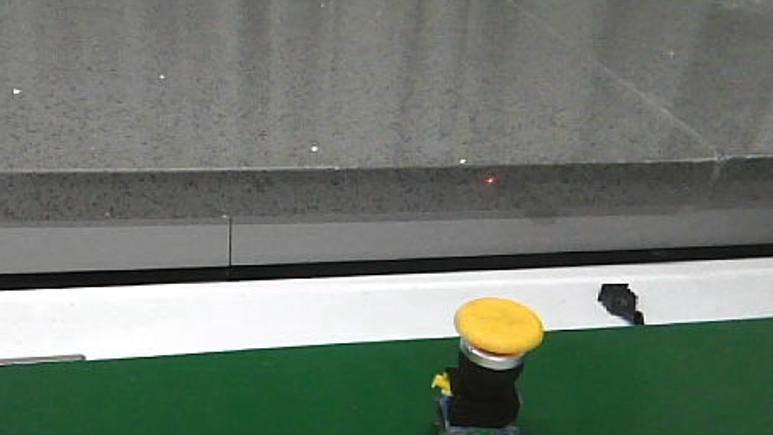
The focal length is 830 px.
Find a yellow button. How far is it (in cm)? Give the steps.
Location: (495, 323)
Endpoints: (456, 326), (542, 326)
Size in pixels = 542 - 456 = 86 px
Actual size ≈ 3.7 cm
Depth = focal length × actual size / size in pixels = 830 × 3.7 / 86 = 35.7 cm
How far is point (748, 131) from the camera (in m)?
0.68
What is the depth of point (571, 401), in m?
0.44
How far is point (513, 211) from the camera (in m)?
0.64
